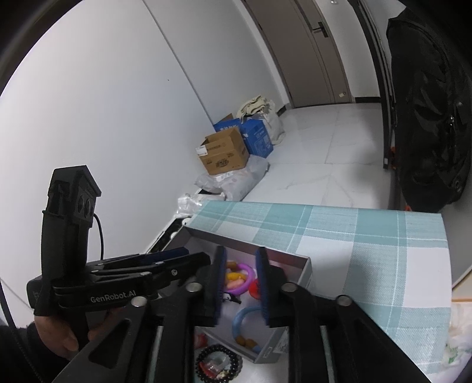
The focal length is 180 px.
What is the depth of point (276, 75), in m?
1.874
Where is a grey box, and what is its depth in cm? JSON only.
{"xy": [273, 341], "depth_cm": 10.4}
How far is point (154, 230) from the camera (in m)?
0.998
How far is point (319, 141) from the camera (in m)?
1.238
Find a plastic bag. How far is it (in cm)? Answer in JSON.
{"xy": [236, 184], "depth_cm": 103.3}
